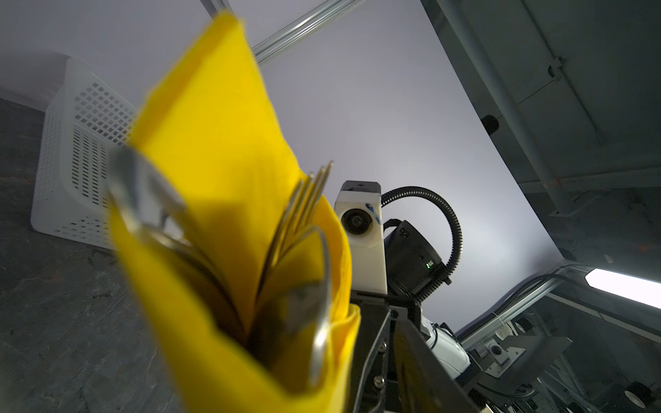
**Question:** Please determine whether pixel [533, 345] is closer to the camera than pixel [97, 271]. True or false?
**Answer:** false

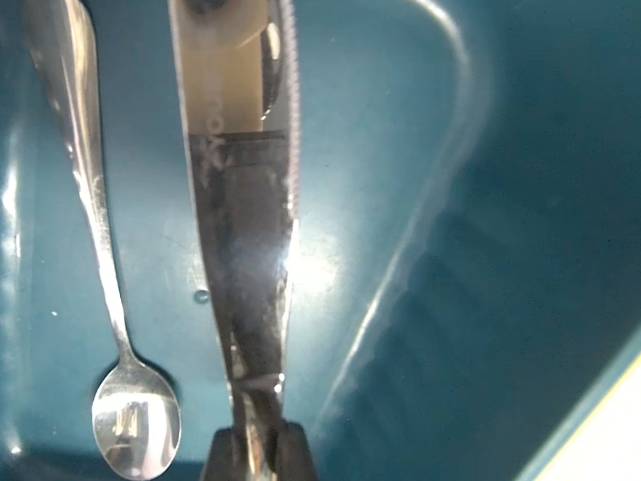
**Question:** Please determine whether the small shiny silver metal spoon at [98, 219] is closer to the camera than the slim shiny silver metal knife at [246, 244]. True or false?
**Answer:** false

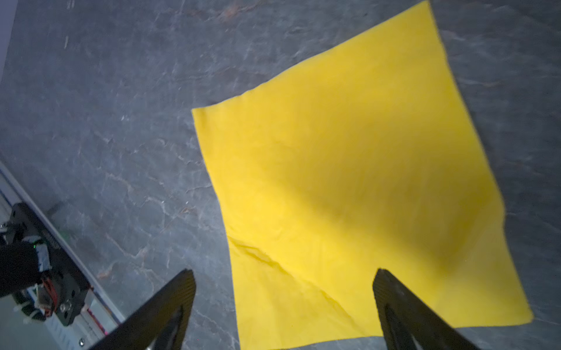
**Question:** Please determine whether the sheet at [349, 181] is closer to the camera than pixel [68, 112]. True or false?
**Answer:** true

